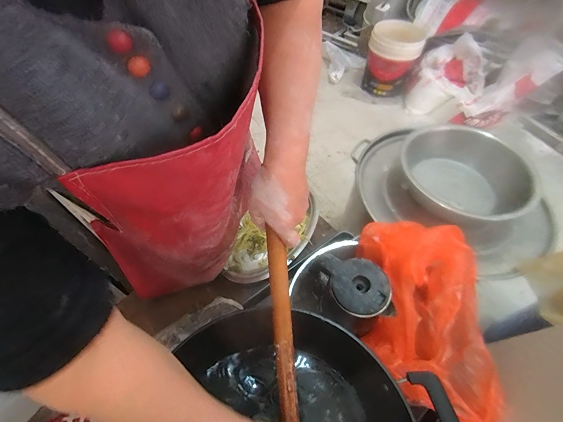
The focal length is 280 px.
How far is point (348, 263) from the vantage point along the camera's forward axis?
20.72 inches

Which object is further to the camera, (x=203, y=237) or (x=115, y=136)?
(x=203, y=237)

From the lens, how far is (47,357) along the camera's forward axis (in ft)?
0.685

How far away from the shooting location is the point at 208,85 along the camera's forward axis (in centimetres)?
22.8

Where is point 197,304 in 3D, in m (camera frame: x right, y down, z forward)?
(-0.193, 0.214, 0.650)

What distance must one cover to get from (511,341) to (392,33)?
1470mm

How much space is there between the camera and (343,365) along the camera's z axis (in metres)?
0.466

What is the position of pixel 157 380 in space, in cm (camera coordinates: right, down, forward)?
(-12.5, 17.0, 28.6)

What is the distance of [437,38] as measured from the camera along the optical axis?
1542 mm

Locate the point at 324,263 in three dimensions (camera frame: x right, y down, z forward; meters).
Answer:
(0.082, 0.099, 0.535)

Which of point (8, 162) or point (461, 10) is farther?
point (461, 10)

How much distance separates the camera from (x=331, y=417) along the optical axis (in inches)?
17.70

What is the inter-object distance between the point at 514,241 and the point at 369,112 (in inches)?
44.85

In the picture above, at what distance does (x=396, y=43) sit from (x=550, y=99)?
0.906 m

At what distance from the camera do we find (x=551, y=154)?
144.3 centimetres

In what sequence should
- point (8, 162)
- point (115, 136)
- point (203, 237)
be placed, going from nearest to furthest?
point (8, 162) → point (115, 136) → point (203, 237)

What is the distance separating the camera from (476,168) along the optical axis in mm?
807

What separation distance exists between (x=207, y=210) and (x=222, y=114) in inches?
3.71

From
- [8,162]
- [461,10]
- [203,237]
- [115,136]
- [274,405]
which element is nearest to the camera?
[8,162]

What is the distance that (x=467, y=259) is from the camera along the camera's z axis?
1.747 feet

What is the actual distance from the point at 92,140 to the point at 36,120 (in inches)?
1.08

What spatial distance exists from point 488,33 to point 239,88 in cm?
190.6
